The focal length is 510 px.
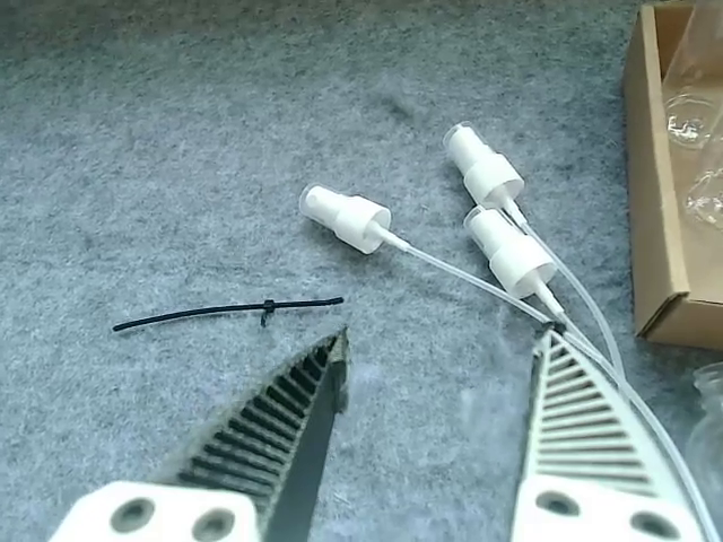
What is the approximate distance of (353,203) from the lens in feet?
0.753

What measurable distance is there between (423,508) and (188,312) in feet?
0.438

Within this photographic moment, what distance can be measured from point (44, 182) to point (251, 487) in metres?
0.285

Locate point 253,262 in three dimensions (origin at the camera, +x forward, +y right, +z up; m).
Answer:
(0.248, -0.052, 0.004)

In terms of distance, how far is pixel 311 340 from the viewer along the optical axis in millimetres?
223

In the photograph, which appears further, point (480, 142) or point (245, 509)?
point (480, 142)

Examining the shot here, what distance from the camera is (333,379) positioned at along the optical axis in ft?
0.394

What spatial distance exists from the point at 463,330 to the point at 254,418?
0.438ft

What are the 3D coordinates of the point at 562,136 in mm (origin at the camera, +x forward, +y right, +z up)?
(255, 100, 67)

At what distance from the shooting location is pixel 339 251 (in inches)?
9.57

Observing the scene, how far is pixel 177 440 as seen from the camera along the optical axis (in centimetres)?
21.2

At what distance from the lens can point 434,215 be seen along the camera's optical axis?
244mm

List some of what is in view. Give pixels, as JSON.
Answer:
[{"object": "black cable tie", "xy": [269, 306]}]

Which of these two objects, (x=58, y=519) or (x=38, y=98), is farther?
(x=38, y=98)

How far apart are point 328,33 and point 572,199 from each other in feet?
0.615

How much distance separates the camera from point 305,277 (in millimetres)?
239

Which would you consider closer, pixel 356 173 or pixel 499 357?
pixel 499 357

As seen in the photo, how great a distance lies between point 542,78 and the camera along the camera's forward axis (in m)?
0.276
